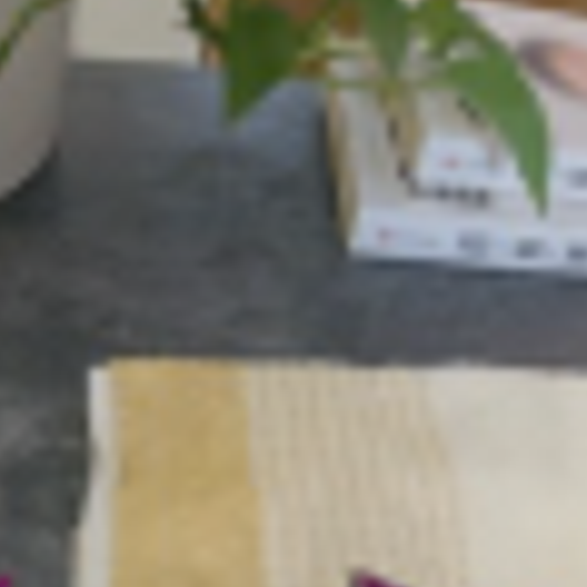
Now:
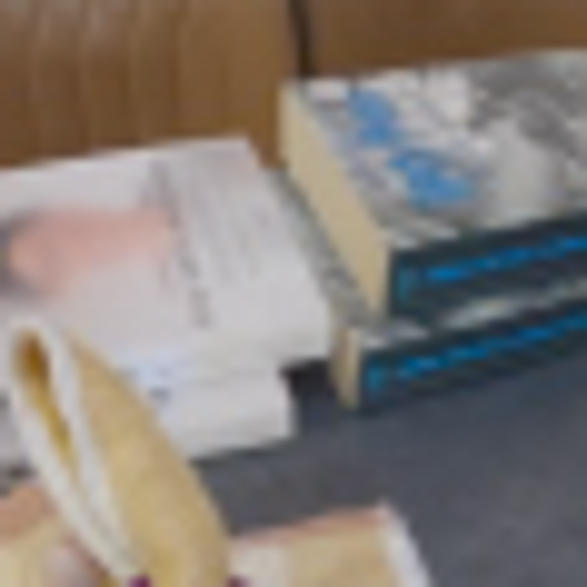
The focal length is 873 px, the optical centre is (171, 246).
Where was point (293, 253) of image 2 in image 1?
out of view
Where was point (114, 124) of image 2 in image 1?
hidden
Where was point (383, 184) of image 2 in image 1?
out of view
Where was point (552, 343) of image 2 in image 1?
out of view
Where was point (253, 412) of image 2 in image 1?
out of view
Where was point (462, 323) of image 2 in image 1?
out of view
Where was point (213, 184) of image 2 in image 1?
out of view
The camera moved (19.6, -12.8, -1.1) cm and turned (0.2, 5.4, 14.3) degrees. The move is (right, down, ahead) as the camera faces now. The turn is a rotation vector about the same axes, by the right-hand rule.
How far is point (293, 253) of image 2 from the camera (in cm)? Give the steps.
In image 1: out of view, so can't triangulate
Depth ≈ 39.8 cm
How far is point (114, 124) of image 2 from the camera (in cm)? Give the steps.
In image 1: hidden, so can't triangulate
Depth ≈ 85.3 cm
